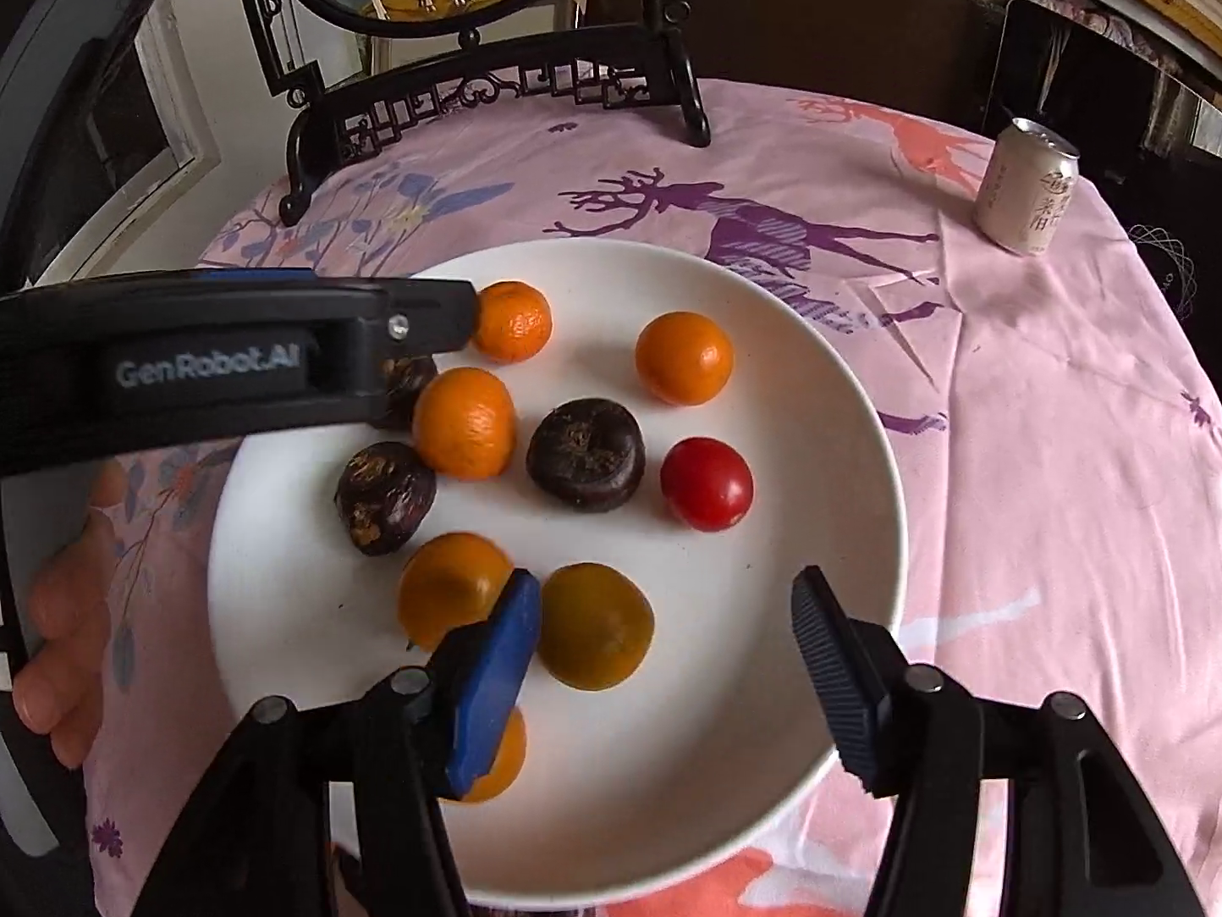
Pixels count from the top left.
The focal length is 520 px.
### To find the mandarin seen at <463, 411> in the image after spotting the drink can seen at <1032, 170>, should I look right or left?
left

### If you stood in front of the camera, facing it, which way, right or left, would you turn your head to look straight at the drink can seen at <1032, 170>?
left

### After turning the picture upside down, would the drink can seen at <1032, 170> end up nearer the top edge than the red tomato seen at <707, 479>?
no

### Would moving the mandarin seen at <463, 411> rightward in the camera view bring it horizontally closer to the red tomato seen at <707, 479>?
yes

